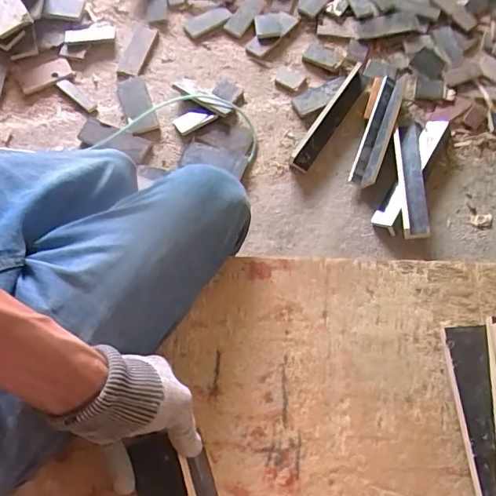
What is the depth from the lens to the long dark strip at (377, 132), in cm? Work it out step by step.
Opposite edges: (399, 77), (361, 189)
Real span across the line of sight ≈ 33.7 cm
Apparent span = √((399 - 361)² + (189 - 77)²) = 118 px
Focal length ≈ 470 px
Distance from the camera = focal length × real span / apparent span = 470 × 33.7 / 118 = 134.2 cm
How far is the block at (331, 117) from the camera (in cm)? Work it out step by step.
Opposite edges: (362, 65), (291, 166)
Real span across the line of sight ≈ 35.7 cm
Apparent span = √((362 - 291)² + (166 - 65)²) = 123 px
Distance from the camera = focal length × real span / apparent span = 470 × 35.7 / 123 = 136.4 cm
